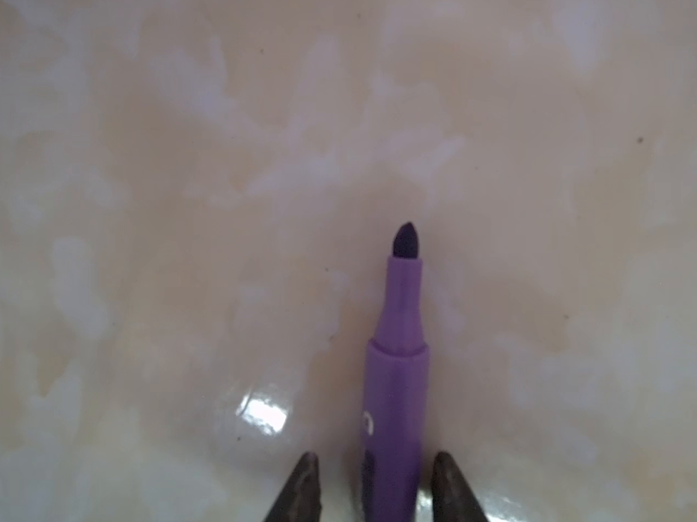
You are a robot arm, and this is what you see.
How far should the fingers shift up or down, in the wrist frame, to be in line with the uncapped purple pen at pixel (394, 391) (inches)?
Up by 1.1 in
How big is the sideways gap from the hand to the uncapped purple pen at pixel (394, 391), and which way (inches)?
Right by 0.2 in
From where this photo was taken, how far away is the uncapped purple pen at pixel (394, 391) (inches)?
Roughly 3.2 in
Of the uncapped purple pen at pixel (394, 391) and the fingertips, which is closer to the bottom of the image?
The fingertips
